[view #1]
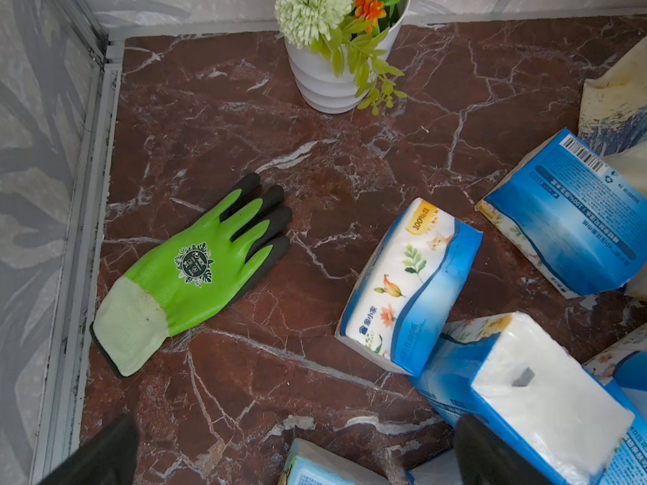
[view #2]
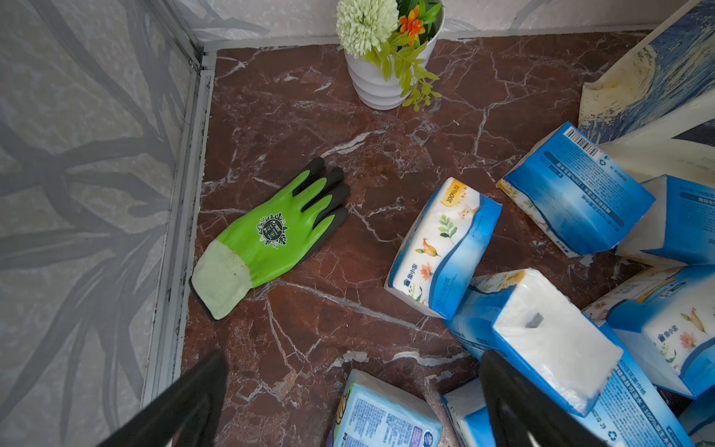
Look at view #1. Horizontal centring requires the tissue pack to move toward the left.
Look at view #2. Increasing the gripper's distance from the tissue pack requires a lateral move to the left.
